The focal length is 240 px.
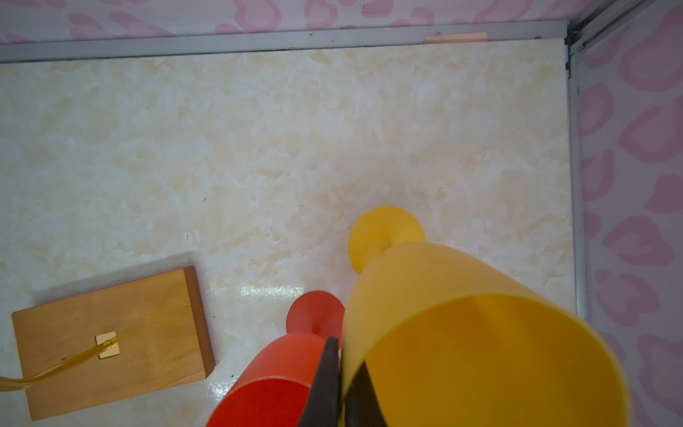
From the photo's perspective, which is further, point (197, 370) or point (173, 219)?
point (173, 219)

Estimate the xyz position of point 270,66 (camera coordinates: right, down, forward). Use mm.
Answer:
(-86, -173, 296)

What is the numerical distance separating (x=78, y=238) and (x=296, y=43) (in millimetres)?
357

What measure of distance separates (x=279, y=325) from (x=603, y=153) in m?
0.454

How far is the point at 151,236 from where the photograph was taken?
0.296 m

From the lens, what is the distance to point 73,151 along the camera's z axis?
11.88 inches

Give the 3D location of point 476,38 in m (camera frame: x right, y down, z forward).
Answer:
(0.169, -0.203, 0.295)

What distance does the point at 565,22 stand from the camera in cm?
30.0

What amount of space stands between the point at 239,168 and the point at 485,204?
29.9cm

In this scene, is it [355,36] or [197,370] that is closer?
[197,370]

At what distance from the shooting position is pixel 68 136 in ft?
0.992

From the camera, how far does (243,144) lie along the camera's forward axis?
29.5cm

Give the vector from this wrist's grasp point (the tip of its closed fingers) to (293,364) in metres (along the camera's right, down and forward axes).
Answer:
(-0.024, 0.027, 0.038)

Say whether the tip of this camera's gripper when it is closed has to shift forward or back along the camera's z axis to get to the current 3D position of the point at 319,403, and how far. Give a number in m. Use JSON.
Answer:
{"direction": "back", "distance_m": 0.031}

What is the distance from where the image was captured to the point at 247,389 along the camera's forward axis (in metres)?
0.128

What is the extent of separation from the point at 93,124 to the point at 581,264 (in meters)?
0.663

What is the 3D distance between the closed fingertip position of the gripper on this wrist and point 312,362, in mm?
54

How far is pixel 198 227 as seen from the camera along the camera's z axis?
294 mm

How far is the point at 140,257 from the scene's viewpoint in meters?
0.296

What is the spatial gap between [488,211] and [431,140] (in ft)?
0.342

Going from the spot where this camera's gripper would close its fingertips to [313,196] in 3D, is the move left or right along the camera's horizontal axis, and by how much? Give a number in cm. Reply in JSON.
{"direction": "left", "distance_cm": 3.0}

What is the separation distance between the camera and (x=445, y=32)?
0.981 ft

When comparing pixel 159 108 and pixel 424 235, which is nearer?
pixel 424 235

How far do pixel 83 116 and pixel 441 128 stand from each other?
1.472ft

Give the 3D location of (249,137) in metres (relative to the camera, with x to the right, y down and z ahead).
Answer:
(-0.111, -0.089, 0.295)
